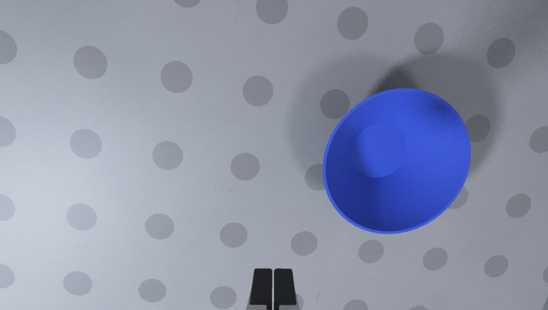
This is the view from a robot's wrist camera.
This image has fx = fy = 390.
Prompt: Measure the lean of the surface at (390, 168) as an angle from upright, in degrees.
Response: 89

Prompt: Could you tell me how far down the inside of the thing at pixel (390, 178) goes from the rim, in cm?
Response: 3.3

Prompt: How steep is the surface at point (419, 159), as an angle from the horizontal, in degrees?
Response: 48

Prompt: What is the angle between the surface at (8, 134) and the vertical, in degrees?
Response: 90

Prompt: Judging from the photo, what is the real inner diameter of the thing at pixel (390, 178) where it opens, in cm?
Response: 9.1

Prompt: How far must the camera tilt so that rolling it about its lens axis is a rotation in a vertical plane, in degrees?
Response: 73

